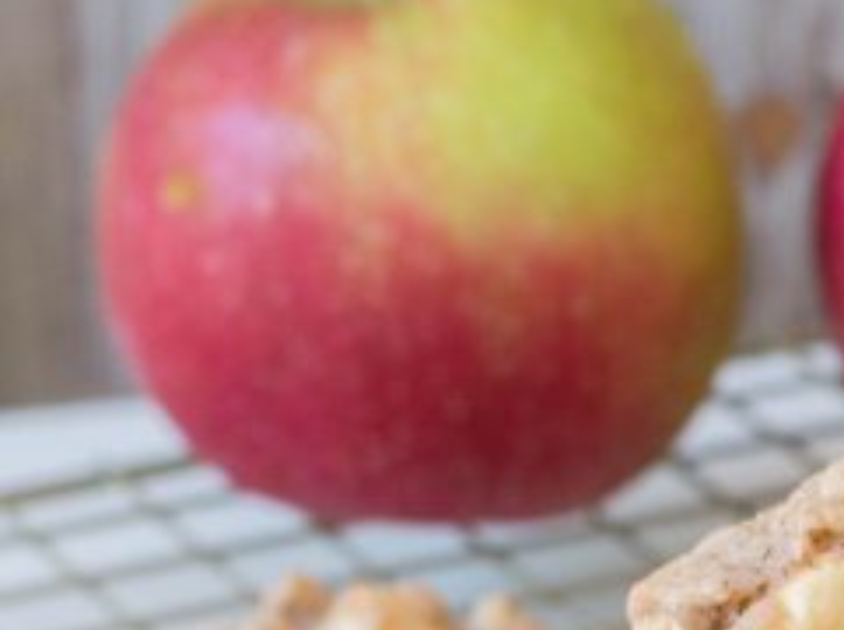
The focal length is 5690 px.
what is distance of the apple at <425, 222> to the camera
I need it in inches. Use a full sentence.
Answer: The apple at <425, 222> lies at roughly 24.7 inches from the camera.
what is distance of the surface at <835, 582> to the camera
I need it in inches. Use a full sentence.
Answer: The surface at <835, 582> lies at roughly 19.2 inches from the camera.
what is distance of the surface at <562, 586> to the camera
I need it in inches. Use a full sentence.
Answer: The surface at <562, 586> lies at roughly 25.7 inches from the camera.
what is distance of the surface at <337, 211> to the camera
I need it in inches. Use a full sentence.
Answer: The surface at <337, 211> lies at roughly 24.6 inches from the camera.
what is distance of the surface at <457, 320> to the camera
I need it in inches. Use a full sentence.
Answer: The surface at <457, 320> lies at roughly 24.8 inches from the camera.
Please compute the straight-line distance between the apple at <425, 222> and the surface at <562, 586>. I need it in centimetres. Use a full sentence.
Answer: The direct distance between the apple at <425, 222> and the surface at <562, 586> works out to 4.9 centimetres.
